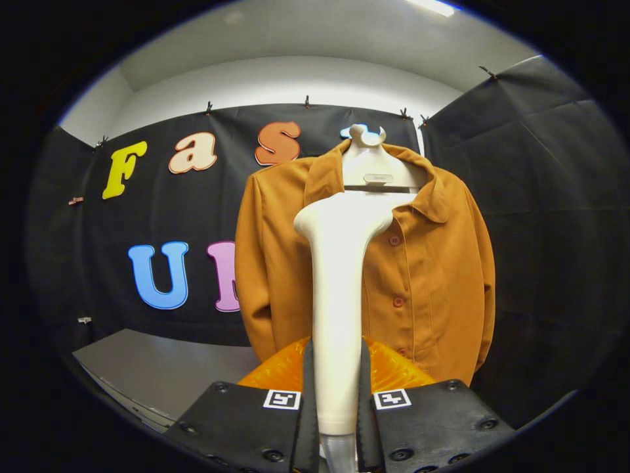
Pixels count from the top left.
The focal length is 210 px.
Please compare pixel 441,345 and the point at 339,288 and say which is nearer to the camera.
The point at 339,288.
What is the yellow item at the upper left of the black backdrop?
A letter F
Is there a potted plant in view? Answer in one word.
No
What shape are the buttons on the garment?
Round
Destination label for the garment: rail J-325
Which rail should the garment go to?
J-325
